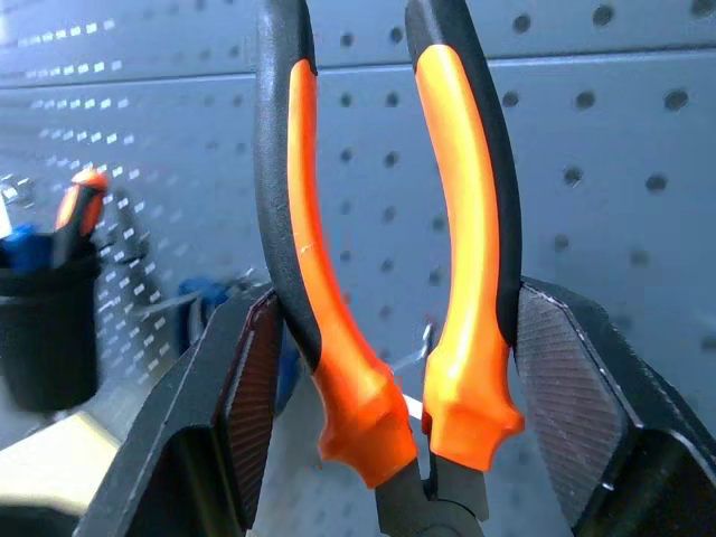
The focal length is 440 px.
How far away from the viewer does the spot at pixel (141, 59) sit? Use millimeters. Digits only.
281
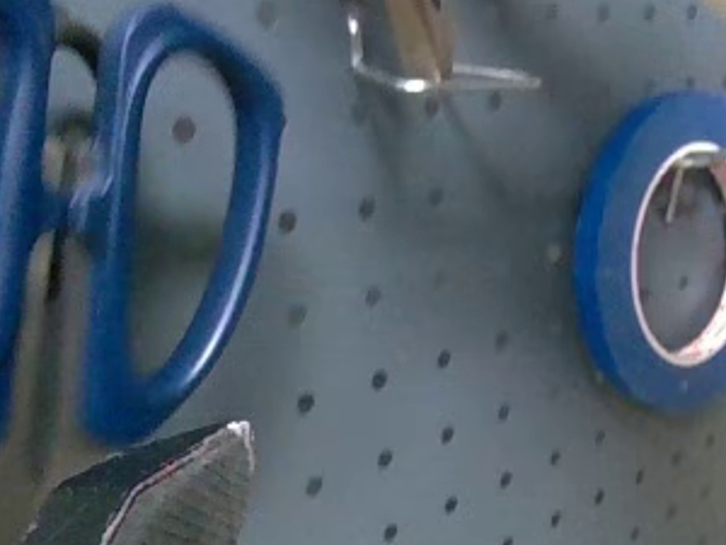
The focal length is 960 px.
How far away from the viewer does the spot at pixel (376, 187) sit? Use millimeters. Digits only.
261
